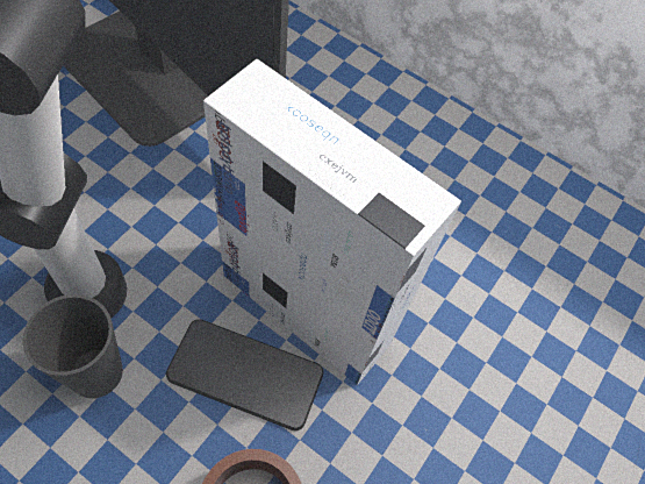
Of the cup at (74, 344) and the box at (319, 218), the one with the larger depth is the cup.
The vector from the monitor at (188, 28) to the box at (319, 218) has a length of 33.1cm.
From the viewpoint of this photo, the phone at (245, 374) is 67.0cm away.
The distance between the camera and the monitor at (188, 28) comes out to 69.3cm.
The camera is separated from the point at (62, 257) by 58.6cm.
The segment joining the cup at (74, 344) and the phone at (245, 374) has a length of 17.3cm.
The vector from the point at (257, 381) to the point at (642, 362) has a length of 42.9cm.
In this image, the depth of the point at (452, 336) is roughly 71.8cm.
